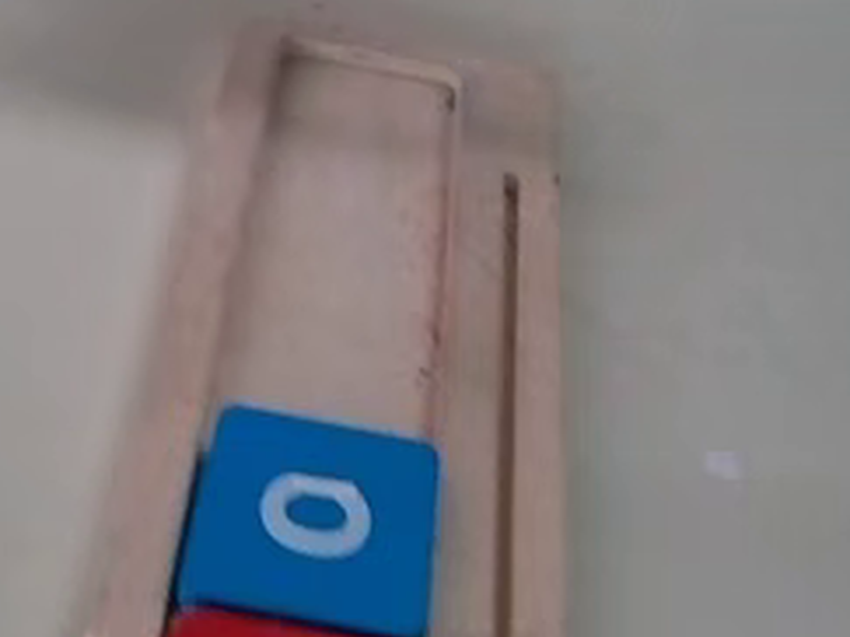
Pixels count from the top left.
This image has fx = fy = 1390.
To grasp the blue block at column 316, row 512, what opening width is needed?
0.031m

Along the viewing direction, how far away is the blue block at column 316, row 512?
0.179m

